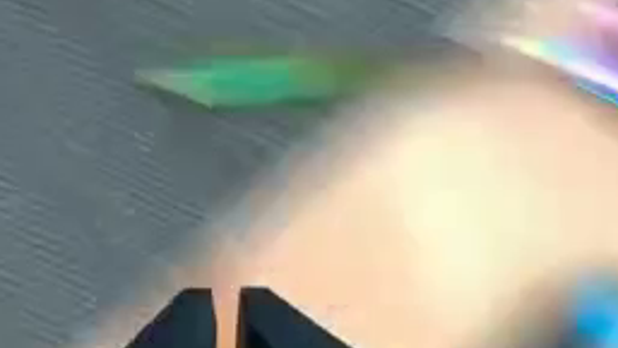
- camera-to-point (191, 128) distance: 19.5 centimetres
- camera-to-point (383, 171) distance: 19.3 centimetres
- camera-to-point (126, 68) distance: 19.7 centimetres
